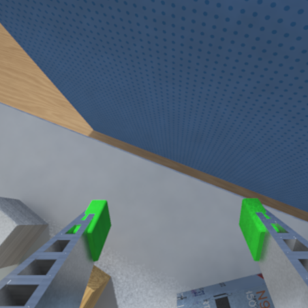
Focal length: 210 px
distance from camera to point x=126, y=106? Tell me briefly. About 70.1 cm.
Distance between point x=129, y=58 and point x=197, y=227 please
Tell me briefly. About 39.6 cm.
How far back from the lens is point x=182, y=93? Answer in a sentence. It's 49.7 cm away.
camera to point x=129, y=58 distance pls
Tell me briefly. Roughly 46.6 cm.
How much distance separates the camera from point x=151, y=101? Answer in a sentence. Its depth is about 59.8 cm.
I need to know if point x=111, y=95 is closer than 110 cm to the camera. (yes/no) yes
